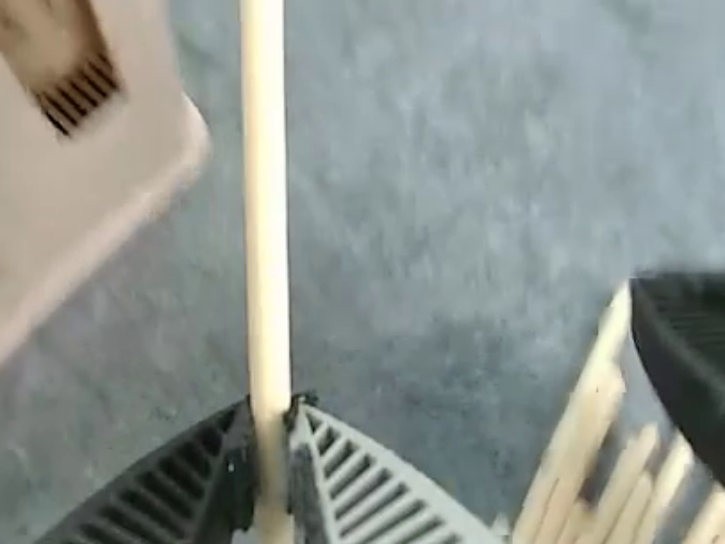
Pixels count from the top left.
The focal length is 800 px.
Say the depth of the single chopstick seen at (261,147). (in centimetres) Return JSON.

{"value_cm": 13.0}

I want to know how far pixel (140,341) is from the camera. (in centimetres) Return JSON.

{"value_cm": 24.4}

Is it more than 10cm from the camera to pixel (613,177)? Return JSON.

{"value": true}

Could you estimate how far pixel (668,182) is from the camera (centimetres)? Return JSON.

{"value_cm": 27.3}

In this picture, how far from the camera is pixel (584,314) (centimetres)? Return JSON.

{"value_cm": 25.6}

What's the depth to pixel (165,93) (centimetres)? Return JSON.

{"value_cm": 22.2}

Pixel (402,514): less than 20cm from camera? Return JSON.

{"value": true}

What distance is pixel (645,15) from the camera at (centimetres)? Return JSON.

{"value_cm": 29.4}

